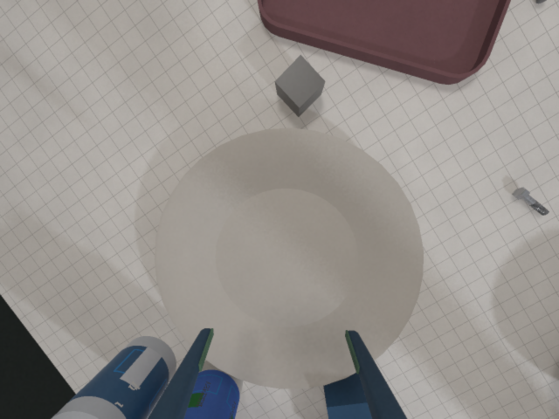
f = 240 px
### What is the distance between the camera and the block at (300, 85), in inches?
7.5

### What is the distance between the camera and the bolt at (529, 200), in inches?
8.2

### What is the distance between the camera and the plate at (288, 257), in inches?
9.0

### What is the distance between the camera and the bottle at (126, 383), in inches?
7.7

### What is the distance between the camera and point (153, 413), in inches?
3.6

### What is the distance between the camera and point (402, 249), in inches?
8.3

